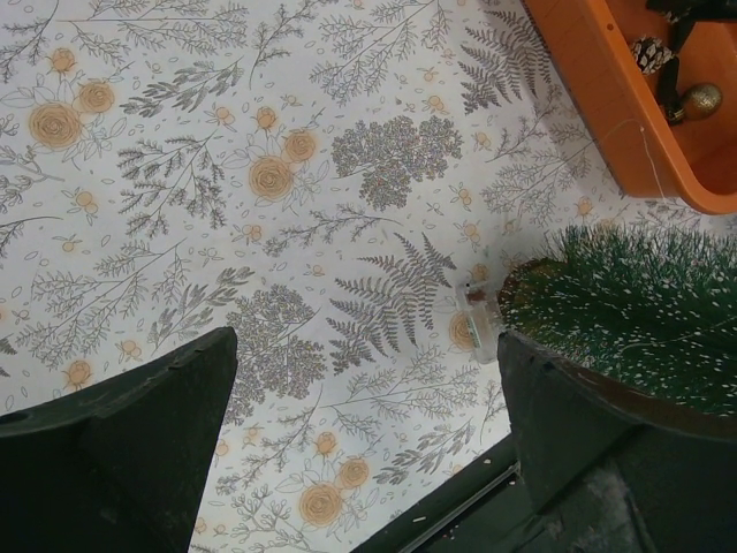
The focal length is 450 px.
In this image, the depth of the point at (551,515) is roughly 4.1 inches.
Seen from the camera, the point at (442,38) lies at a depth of 17.5 inches.
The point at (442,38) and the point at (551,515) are 17.8 inches apart.
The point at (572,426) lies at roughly 3.7 inches from the camera.
